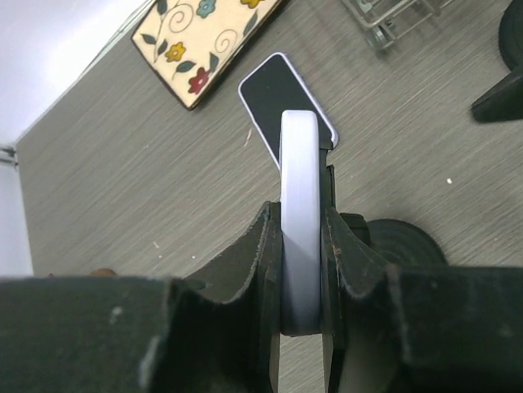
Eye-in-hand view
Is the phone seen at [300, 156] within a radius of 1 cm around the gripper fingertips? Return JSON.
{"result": false}
